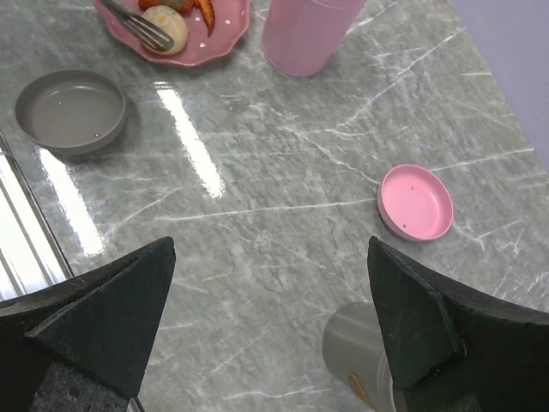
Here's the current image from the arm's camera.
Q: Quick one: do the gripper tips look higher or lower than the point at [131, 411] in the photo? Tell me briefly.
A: In the photo, the gripper tips appear higher than the point at [131, 411].
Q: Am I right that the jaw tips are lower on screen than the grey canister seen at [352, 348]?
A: No.
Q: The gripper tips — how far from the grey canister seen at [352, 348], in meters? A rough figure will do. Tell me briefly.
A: 0.26 m.
